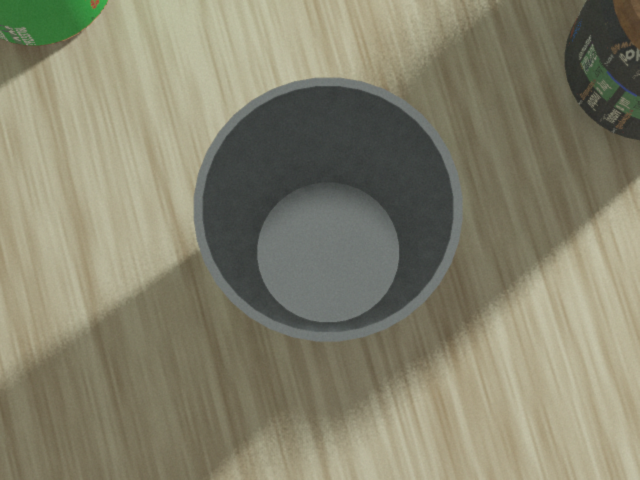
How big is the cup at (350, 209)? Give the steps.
Real size: about 9.0 cm
Endpoints: (193, 209), (462, 209)
Size in pixels = 462 - 193 = 269 px
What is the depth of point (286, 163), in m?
0.505
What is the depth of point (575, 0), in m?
0.552
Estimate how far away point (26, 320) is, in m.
0.531
